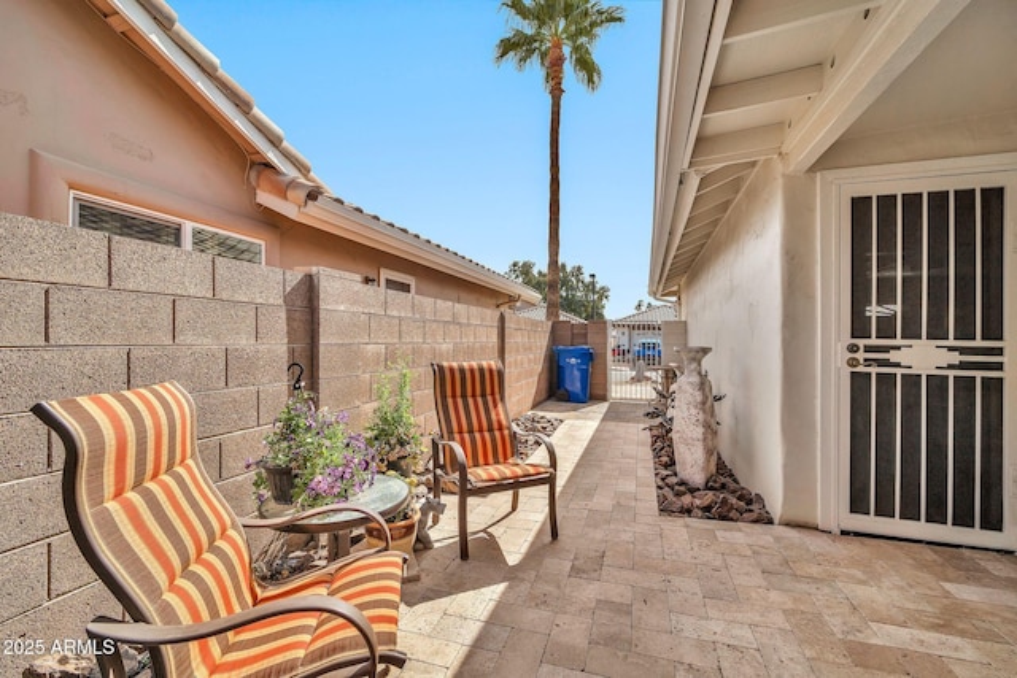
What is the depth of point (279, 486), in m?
2.205
